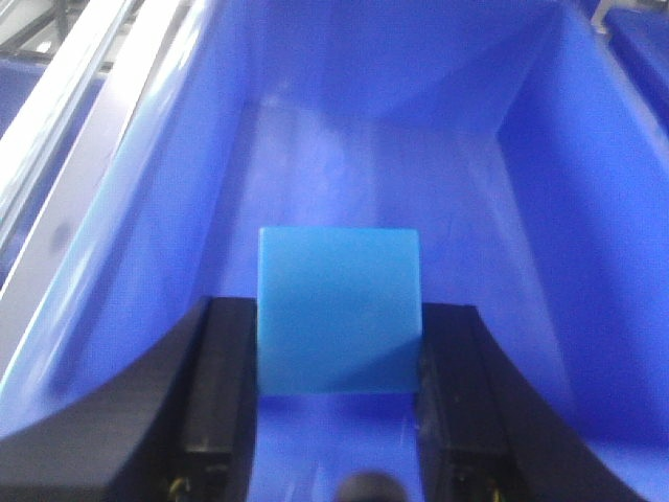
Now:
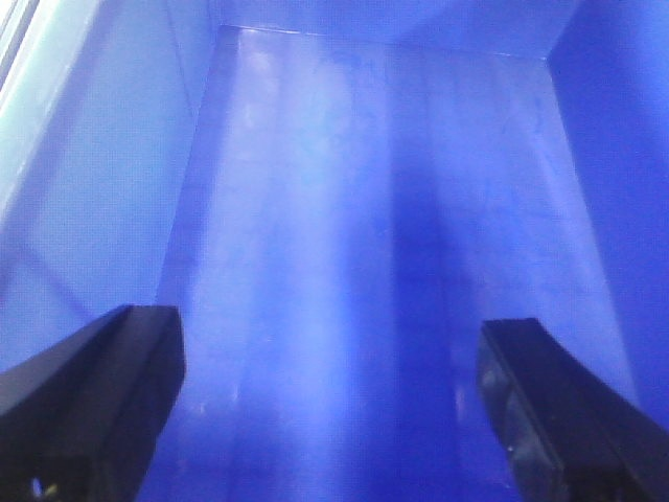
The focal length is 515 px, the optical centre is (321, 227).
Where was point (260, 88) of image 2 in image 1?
[274, 145]
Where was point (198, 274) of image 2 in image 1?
[225, 273]
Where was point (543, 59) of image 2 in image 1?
[493, 134]
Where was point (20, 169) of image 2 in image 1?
[147, 153]
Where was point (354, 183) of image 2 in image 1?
[347, 215]
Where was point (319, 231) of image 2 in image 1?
hidden
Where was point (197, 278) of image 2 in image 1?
[225, 276]
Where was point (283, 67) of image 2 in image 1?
[292, 131]
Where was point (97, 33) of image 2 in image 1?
[184, 85]
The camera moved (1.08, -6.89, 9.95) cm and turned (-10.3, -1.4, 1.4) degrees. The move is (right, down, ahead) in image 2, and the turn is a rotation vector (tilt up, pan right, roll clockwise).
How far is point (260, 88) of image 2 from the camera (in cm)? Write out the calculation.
Match in image 1: (274, 145)
Lens distortion: small
With the camera's turn undone = (274, 145) rotated by (10.3, 1.4, -1.4) degrees = (282, 48)
Shift in y = 48 - 88 = -40 px
Pixels from centre = 48 - 227 = -179 px
Depth = (focal length * move down - pixels from centre * move ahead) / shift = (515 * (-6.89) - (-179) * 9.95) / (-40) = (-3548.35 - (-1781.05)) / (-40) = -1767.3 / (-40) = 44.2 cm
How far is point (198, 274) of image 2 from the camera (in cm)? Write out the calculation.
Match in image 1: (225, 273)
Lens distortion: small
With the camera's turn undone = (225, 273) rotated by (10.3, 1.4, -1.4) degrees = (238, 182)
Shift in y = 182 - 274 = -92 px
Pixels from centre = 182 - 227 = -45 px
Depth = (focal length * move down - pixels from centre * move ahead) / shift = (515 * (-6.89) - (-45) * 9.95) / (-92) = (-3548.35 - (-447.75)) / (-92) = -3100.6 / (-92) = 33.7 cm
